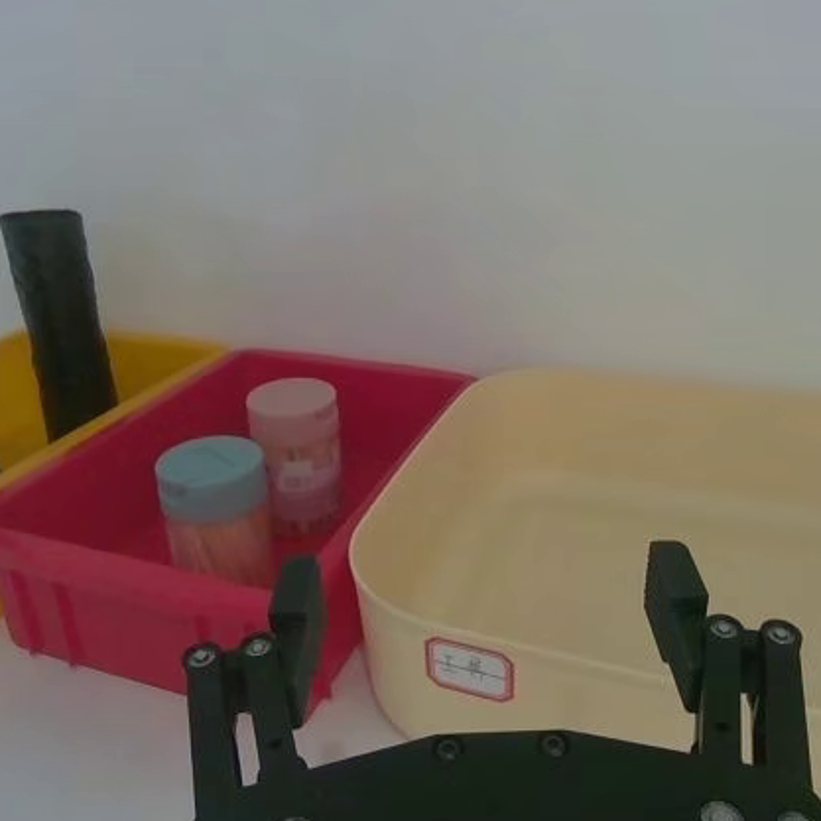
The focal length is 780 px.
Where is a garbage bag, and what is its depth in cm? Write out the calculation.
Pixel: (46, 241)
Opposite edges: (29, 326), (96, 313)
Size in the image = sqrt((96 - 29)^2 + (326 - 313)^2) = 68 px
Real size ≈ 3.9 cm
Distance from the camera = focal length * real size / size in the image = 780 * 3.9 / 68 = 44.7 cm
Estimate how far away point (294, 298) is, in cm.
52.9
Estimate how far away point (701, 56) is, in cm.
39.6
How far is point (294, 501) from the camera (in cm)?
42.6
